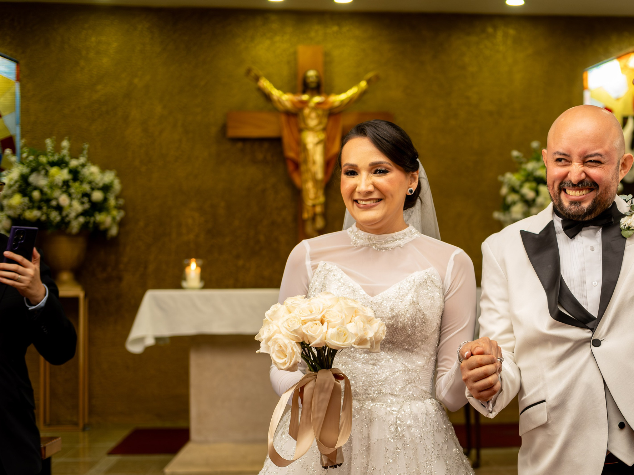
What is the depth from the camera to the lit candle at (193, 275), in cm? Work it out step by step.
Opposite edges: (192, 258), (192, 289)
True size parallel to the image plane ≈ 17.6 cm
Size in pixels = 289 − 258 = 31 px
Focal length ≈ 1340 px
Distance from the camera = focal length × true size ÷ size in pixels = 1340 × 17.6 ÷ 31 = 760.8 cm
